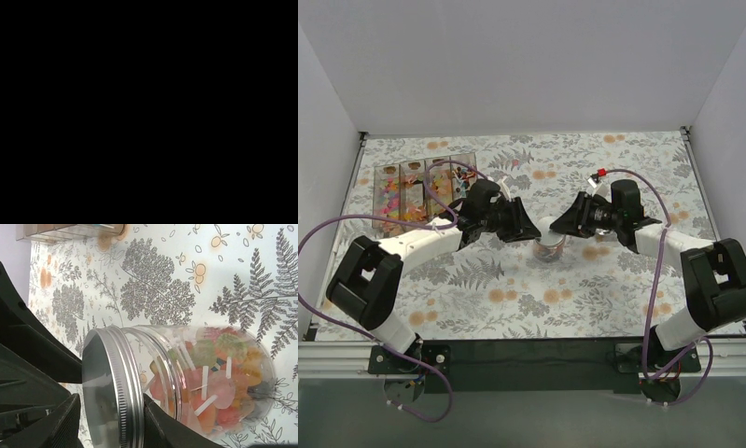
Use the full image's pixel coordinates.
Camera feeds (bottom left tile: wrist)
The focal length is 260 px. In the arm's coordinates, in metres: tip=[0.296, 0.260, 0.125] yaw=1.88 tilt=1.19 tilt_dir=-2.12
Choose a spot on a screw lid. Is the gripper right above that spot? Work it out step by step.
Screw lid: at (98, 395)
Going straight down, the gripper lands at: (108, 399)
Error right in the picture ≈ -0.005 m
Error up in the picture ≈ 0.002 m
Picture right, in the arm's axes = (cos(yaw), sin(yaw)) = (cos(1.88), sin(1.88)) = (-0.304, 0.953)
Picture up, in the arm's axes = (-sin(yaw), cos(yaw)) = (-0.953, -0.304)
Move = error right × picture right + error up × picture up = -0.005 × (-0.304, 0.953) + 0.002 × (-0.953, -0.304) = (0.000, -0.005) m
New position = tip + move = (0.296, 0.260) + (0.000, -0.005) = (0.296, 0.255) m
Distance to move = √(0.000² + (-0.005)²) = 0.005 m
Lined up (within 0.02 m)? 0.005 < 0.02, so yes
